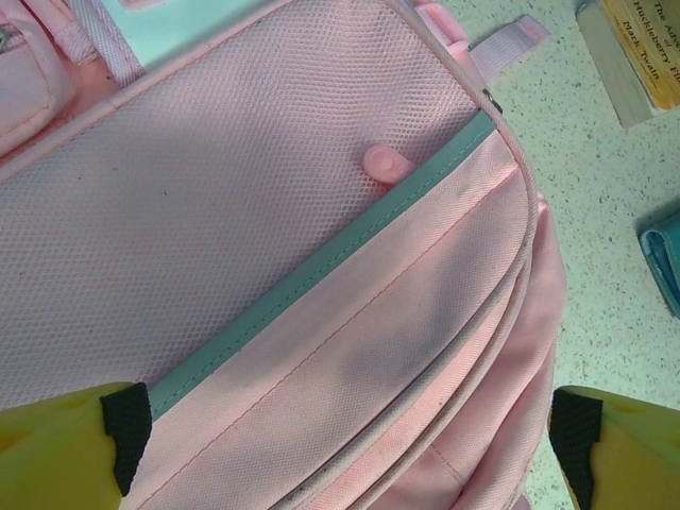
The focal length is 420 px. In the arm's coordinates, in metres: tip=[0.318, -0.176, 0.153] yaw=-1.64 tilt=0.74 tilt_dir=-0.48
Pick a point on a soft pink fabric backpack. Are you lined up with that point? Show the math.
Soft pink fabric backpack: pixel (336, 334)
Spot straight below the gripper: (290, 380)
Offset right in the image ≈ 0.016 m
Offset up in the image ≈ 0.016 m
Image right, in the arm's axes = (cos(yaw), sin(yaw)) = (cos(-1.64), sin(-1.64)) = (-0.069, -0.998)
Image up, in the arm's axes = (-sin(yaw), cos(yaw)) = (0.998, -0.069)
Move = offset right × image right + offset up × image up = 0.016 × (-0.069, -0.998) + 0.016 × (0.998, -0.069) = (0.015, -0.017) m
New position = tip + move = (0.318, -0.176) + (0.015, -0.017) = (0.333, -0.193) m
Length of the move = √(0.015² + (-0.017)²) = 0.023 m
Lined up (within 0.02 m)? 0.023 ≥ 0.02, so no
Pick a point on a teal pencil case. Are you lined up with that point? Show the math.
Teal pencil case: pixel (660, 241)
Spot straight below the gripper: (290, 380)
Offset right in the image ≈ 0.308 m
Offset up in the image ≈ 0.088 m
Image right, in the arm's axes = (cos(yaw), sin(yaw)) = (cos(-1.64), sin(-1.64)) = (-0.069, -0.998)
Image up, in the arm's axes = (-sin(yaw), cos(yaw)) = (0.998, -0.069)
Move = offset right × image right + offset up × image up = 0.308 × (-0.069, -0.998) + 0.088 × (0.998, -0.069) = (0.067, -0.313) m
New position = tip + move = (0.318, -0.176) + (0.067, -0.313) = (0.385, -0.489) m
Length of the move = √(0.067² + (-0.313)²) = 0.320 m
Lined up (within 0.02 m)? 0.320 ≥ 0.02, so no
